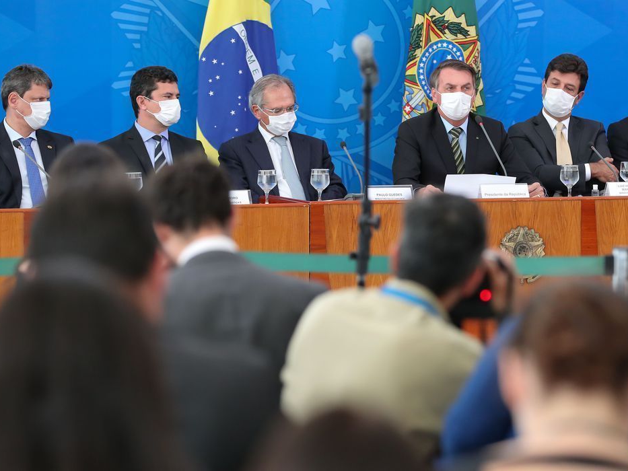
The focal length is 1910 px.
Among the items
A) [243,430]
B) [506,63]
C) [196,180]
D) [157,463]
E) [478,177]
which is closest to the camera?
[157,463]

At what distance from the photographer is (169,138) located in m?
10.9

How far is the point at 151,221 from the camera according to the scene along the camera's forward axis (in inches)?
100

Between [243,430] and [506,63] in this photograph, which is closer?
[243,430]

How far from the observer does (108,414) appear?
4.91 ft

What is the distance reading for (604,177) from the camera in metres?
10.6

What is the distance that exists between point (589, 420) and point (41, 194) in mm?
8338

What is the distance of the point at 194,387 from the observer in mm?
2847

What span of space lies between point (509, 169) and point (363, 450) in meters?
9.76

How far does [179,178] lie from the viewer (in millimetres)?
4380

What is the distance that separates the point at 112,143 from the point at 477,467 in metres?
8.52

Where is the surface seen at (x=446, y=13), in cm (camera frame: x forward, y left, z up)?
(1249, -87, 146)

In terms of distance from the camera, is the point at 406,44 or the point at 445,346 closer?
the point at 445,346

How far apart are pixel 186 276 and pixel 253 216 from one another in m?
4.54

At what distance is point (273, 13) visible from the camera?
43.1 feet

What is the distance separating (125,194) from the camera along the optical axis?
2.50m

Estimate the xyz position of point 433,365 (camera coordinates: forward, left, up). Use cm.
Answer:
(337, -21, -23)

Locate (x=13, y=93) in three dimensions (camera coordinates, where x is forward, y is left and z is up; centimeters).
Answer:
(1040, 163, 77)

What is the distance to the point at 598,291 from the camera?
2111mm

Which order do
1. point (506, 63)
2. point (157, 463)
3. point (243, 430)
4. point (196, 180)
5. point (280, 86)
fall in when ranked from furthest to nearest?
point (506, 63), point (280, 86), point (196, 180), point (243, 430), point (157, 463)

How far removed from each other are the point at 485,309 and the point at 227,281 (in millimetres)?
847

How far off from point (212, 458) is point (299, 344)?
66 cm

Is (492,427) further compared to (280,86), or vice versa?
(280,86)
